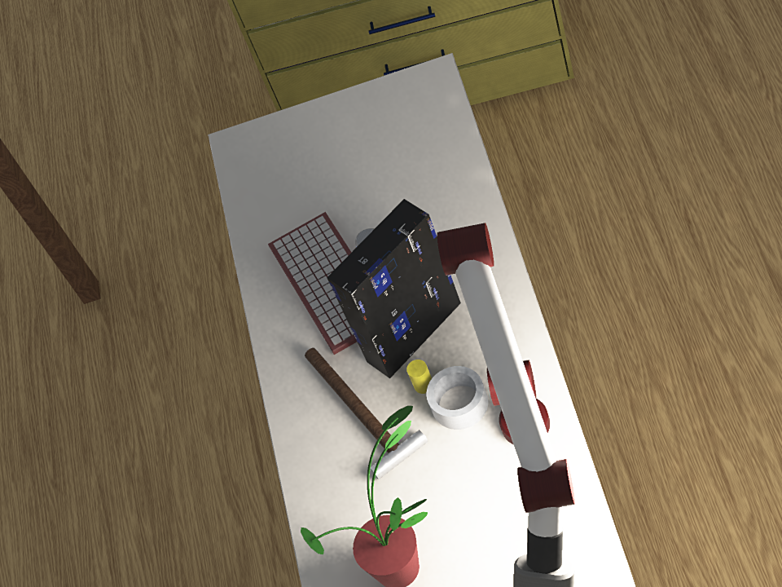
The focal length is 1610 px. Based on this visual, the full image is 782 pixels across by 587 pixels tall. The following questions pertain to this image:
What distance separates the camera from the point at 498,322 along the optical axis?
2.313m

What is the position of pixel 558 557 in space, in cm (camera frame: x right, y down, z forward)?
(24.2, 38.0, 232.3)

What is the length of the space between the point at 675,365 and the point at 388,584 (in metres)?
1.274

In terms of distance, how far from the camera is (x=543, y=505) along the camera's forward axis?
89.54 inches

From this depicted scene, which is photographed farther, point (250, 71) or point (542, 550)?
point (250, 71)

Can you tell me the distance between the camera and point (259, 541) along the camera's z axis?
372.0 cm

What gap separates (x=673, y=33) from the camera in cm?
426.3

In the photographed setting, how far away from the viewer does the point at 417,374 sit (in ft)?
9.364

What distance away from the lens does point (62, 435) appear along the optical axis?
13.157ft

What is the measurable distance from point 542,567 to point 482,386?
555 mm

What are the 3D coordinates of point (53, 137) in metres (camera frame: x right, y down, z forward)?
(-0.961, -0.444, 4.582)

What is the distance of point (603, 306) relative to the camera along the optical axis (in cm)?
385.3

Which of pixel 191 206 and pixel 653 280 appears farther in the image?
pixel 191 206

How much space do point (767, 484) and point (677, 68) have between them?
4.003 ft

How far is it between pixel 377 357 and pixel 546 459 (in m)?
0.664

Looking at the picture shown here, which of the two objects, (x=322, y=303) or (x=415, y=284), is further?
(x=322, y=303)

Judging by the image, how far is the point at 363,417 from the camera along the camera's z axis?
2.873m

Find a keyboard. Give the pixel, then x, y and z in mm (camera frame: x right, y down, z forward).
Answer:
(309, 272), at (-155, -40, 3086)
